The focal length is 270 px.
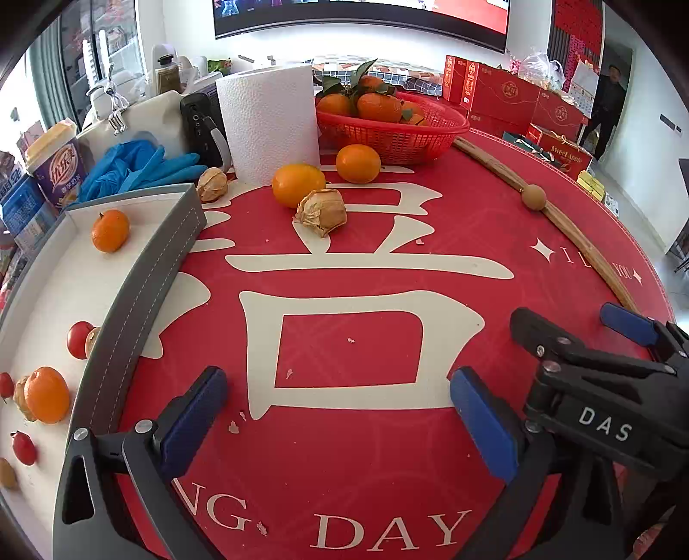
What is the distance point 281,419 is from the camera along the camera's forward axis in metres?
0.101

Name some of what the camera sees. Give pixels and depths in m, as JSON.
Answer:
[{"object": "grey tray", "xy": [142, 297], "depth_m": 0.116}]

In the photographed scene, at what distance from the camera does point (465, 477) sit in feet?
0.273

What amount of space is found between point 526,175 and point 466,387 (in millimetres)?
303

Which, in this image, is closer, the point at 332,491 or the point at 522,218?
the point at 332,491

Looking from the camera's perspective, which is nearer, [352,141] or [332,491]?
[332,491]

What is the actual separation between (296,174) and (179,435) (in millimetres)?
158

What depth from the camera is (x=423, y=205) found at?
0.187 m

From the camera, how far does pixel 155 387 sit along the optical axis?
105mm

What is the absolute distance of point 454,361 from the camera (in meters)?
0.116

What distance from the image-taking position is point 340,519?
0.076 m

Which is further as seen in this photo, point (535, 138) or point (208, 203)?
point (535, 138)

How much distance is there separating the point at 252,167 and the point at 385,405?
0.196 m

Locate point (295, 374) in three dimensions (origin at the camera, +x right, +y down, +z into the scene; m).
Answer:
(-0.019, 0.036, 0.113)

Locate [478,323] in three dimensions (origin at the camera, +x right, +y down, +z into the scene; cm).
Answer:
(7.5, 1.6, 12.7)

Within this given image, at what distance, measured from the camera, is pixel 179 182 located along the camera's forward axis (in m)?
0.207

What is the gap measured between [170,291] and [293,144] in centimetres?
14.1

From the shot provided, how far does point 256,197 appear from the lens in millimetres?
194
